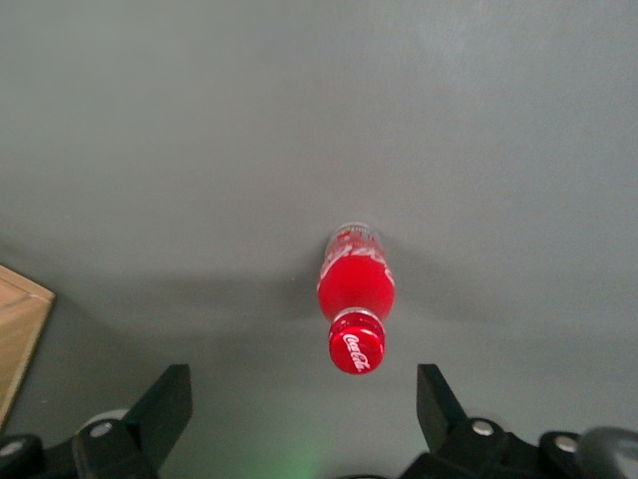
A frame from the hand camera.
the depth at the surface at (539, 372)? About 38.4 centimetres
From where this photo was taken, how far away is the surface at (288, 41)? About 31.6 centimetres
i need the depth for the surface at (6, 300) About 34.8 centimetres
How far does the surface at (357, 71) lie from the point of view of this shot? About 32.0 centimetres
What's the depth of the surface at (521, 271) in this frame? About 35.8 centimetres
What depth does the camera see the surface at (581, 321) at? About 36.8 centimetres
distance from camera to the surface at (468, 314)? About 37.1 centimetres
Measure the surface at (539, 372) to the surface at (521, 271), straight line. About 11.2 centimetres
